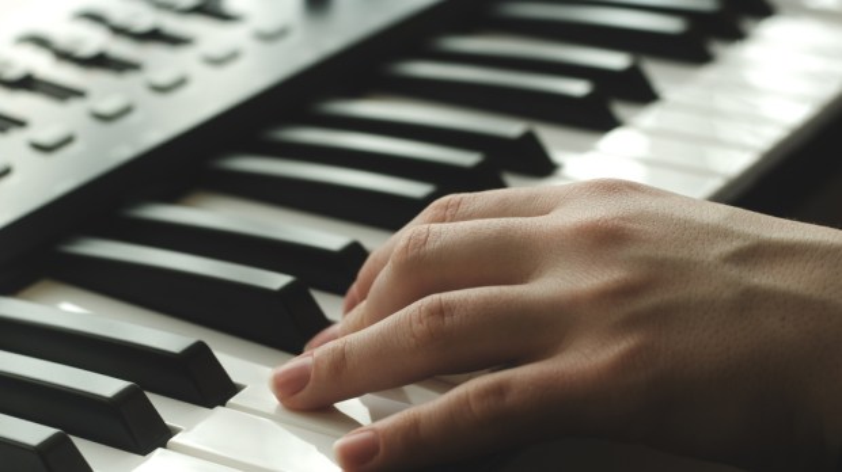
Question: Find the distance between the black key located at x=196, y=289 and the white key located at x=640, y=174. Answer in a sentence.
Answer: They're about 14.9 centimeters apart.

